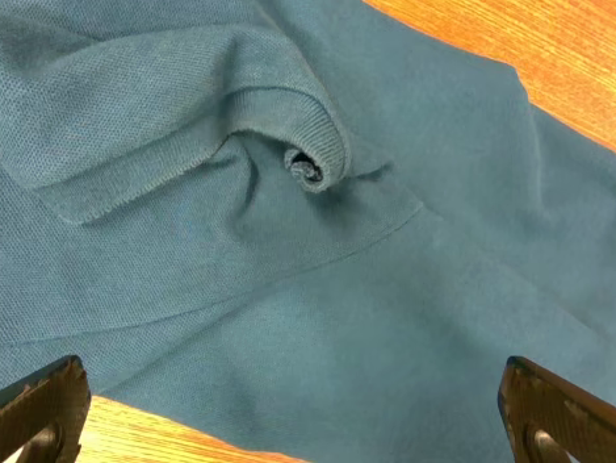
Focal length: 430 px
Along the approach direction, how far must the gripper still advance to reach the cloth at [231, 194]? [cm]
approx. 12.0 cm
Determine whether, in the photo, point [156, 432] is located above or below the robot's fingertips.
below
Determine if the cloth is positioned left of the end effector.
yes
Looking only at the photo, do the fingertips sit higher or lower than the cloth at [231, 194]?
lower
